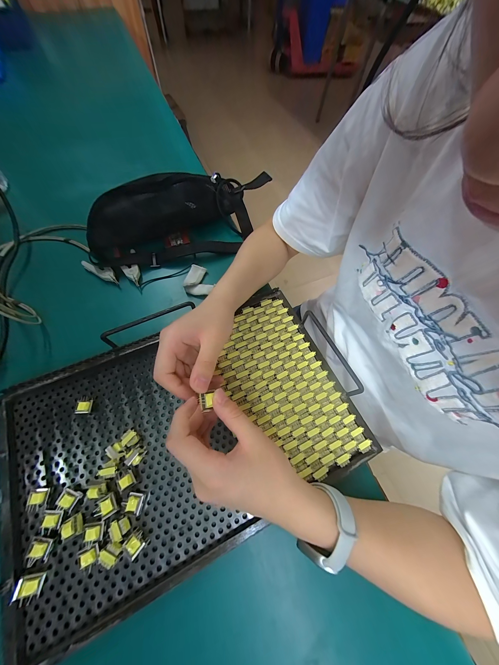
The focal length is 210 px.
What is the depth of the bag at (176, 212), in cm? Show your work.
Edge pixels: (86, 222), (249, 218)
Physical size ≈ 30.6 cm
Size in pixels = √((249 - 86)² + (222 - 218)²) = 163 px
Depth = focal length · physical size / size in pixels = 210 · 30.6 / 163 = 39.4 cm
